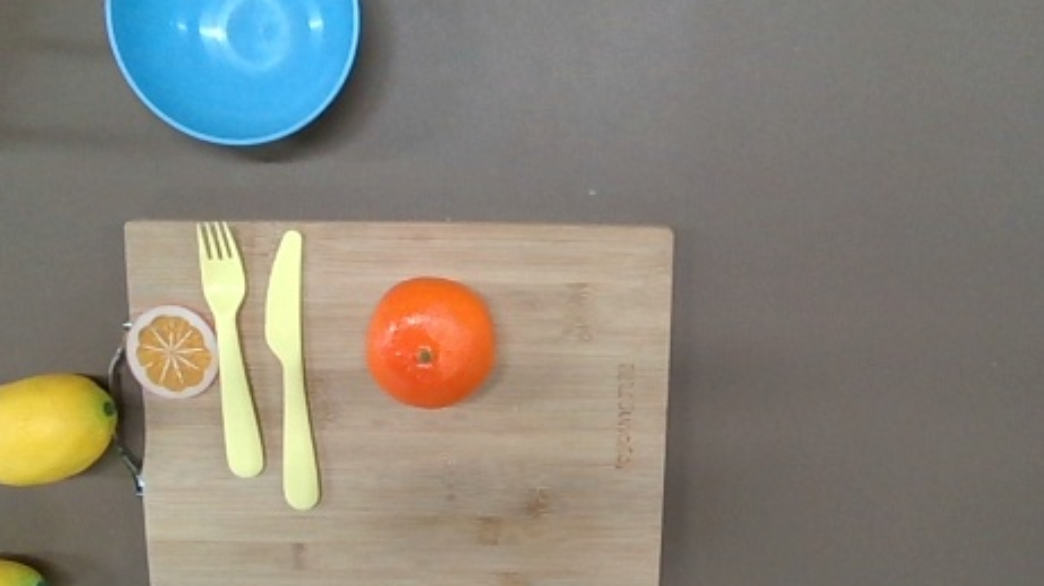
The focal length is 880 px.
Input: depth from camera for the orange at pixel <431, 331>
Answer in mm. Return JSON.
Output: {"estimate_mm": 478}
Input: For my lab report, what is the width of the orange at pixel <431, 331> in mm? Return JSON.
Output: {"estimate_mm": 70}
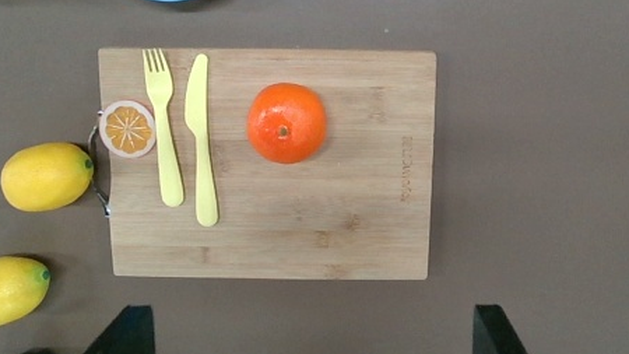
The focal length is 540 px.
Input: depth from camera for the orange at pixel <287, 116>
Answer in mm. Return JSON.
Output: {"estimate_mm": 479}
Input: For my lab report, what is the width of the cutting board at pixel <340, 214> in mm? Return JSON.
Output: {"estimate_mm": 321}
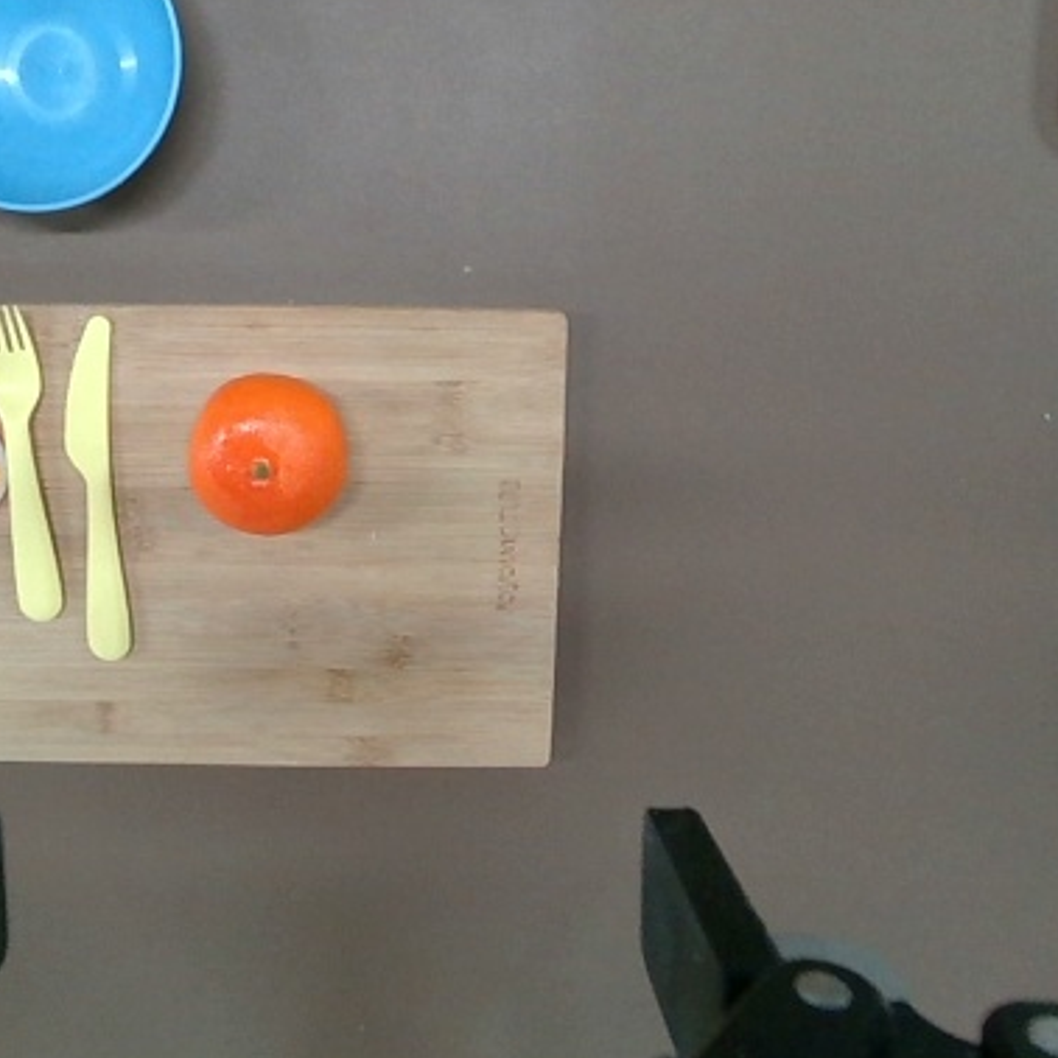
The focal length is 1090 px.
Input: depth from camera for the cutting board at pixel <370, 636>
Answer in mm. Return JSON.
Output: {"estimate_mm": 553}
